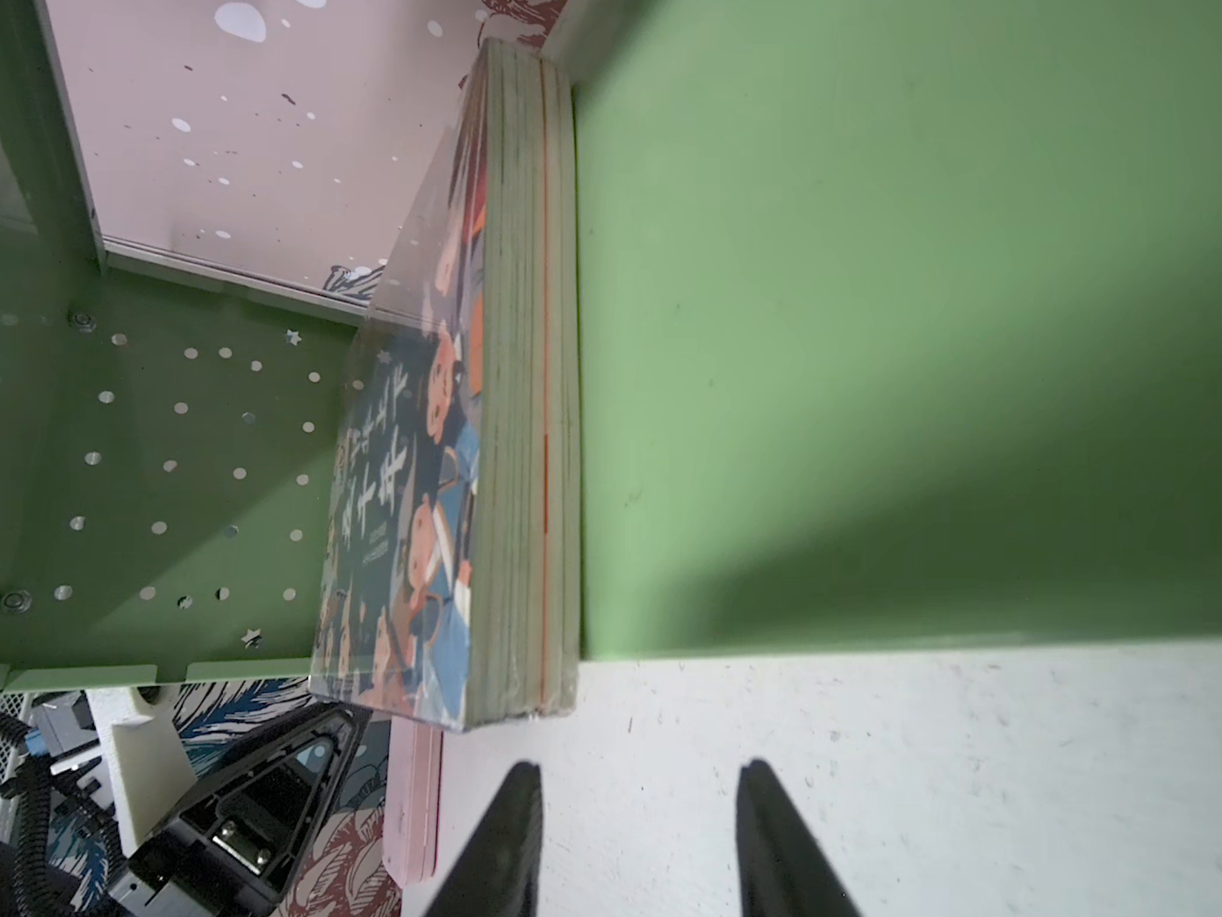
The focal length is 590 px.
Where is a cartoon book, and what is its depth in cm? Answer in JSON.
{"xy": [519, 390], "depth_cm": 14.3}
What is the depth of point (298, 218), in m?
0.61
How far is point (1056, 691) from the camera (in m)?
0.17
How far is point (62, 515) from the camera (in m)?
0.28
